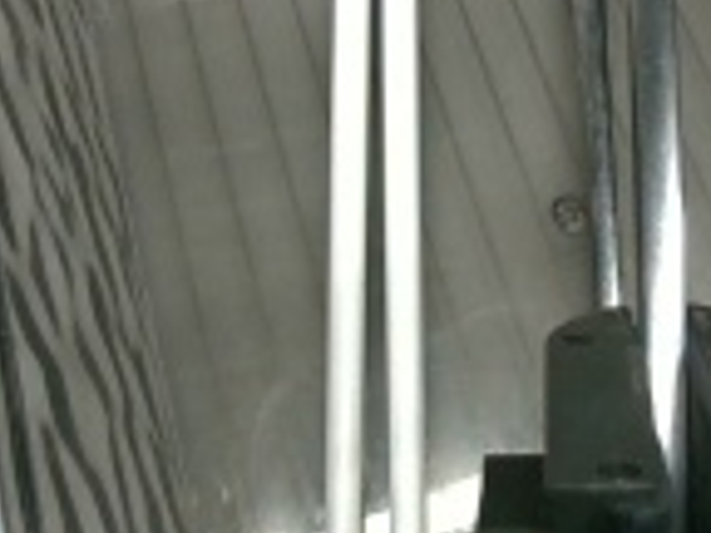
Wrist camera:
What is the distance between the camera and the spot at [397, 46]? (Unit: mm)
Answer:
From the viewpoint of this photo, the spot at [397, 46] is 203 mm away.
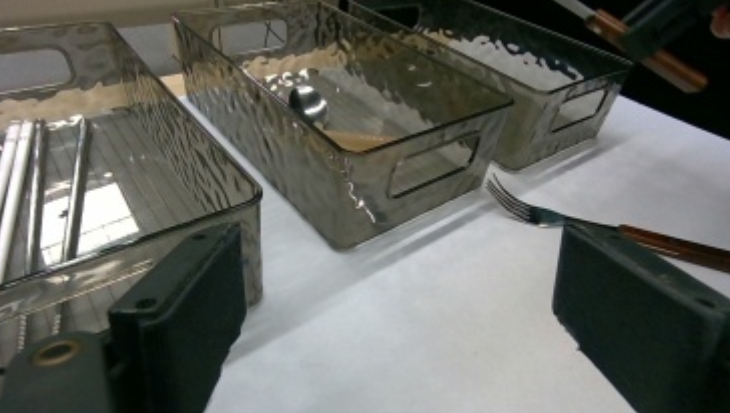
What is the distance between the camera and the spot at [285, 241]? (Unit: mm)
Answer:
From the viewpoint of this photo, the spot at [285, 241] is 286 mm away.
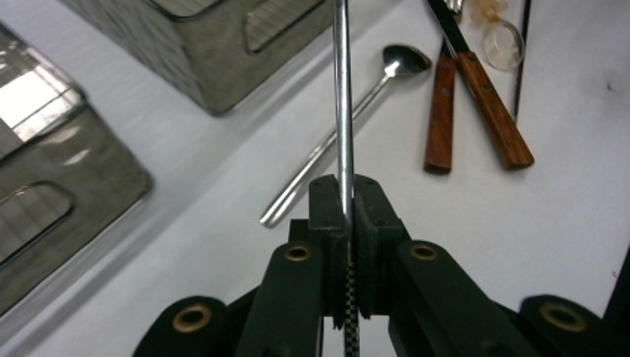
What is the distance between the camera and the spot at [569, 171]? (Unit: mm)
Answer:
From the viewpoint of this photo, the spot at [569, 171] is 208 mm away.
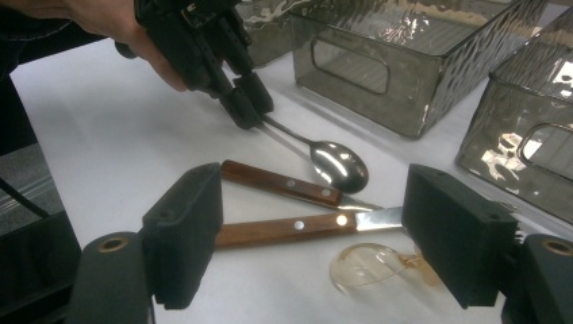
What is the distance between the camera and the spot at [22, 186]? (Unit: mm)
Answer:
From the viewpoint of this photo, the spot at [22, 186] is 1108 mm away.
